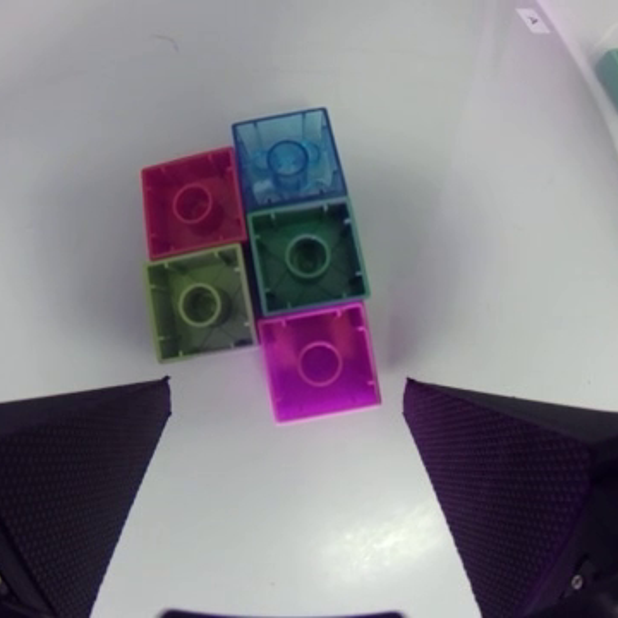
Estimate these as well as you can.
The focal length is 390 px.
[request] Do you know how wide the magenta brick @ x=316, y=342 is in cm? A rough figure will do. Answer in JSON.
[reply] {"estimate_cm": 3}
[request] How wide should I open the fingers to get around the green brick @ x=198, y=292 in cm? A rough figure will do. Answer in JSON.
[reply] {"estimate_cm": 3}
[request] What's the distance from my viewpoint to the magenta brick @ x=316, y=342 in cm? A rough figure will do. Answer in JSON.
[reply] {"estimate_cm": 11}
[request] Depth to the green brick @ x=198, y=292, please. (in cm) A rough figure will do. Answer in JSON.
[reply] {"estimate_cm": 12}
